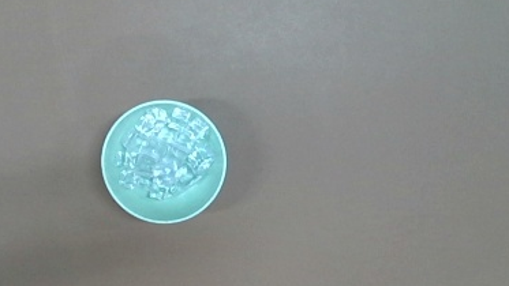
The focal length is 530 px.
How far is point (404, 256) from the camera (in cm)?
63.6
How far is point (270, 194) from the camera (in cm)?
62.3
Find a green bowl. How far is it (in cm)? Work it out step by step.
Position in the image: (180, 207)
Edges: (101, 161), (225, 161)
Size in the image = 225 - 101 = 124 px
Actual size ≈ 13.5 cm
Depth = focal length · actual size / size in the image = 530 · 13.5 / 124 = 57.7 cm
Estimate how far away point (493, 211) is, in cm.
62.7
